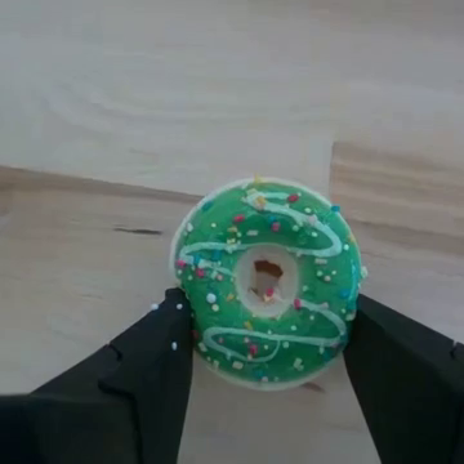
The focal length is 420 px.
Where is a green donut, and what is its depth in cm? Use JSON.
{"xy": [271, 330], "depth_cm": 9.2}
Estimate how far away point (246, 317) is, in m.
0.093
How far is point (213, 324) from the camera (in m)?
0.094
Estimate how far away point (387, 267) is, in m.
0.113
